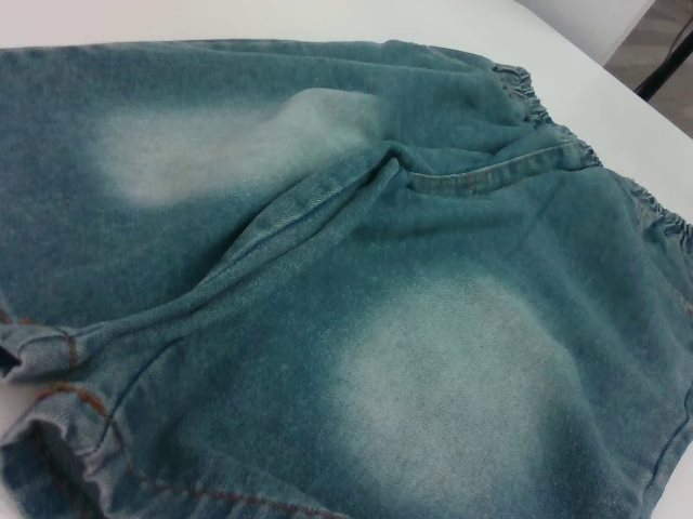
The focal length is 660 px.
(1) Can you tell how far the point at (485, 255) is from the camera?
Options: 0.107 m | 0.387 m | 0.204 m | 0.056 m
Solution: 0.387 m
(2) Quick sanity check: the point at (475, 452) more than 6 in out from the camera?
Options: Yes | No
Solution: Yes
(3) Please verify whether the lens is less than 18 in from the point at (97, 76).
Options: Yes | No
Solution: Yes
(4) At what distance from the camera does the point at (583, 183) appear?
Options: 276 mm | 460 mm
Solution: 460 mm
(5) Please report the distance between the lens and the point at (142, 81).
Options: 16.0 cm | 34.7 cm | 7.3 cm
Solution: 34.7 cm
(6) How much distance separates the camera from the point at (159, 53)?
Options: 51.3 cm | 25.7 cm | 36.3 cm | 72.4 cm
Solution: 36.3 cm
